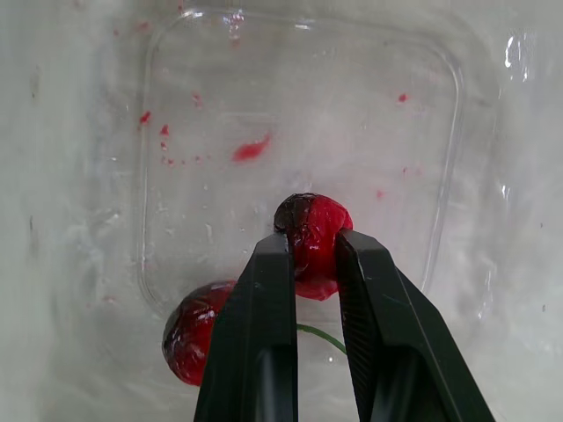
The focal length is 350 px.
Give me the direct distance from point (94, 23) to point (364, 79). Measure in centimeters. 8.2cm
Point (94, 23) — depth (centimeters)? 9.8cm
Check: point (519, 77) nearer than 4.6cm to camera? Answer yes or no. no
Can you measure point (536, 213) to point (519, 77) (centimeters)? 4.7cm
is point (537, 286) closer than 6.6cm to the camera
Answer yes or no. no
Length of the straight line joining point (448, 36) and point (537, 286) (centimeters)? 9.4cm
What is the depth value of point (536, 213) (centimeters)? 12.0cm
Give me the range from the camera to point (208, 248). Measure in centimeters. 11.3cm
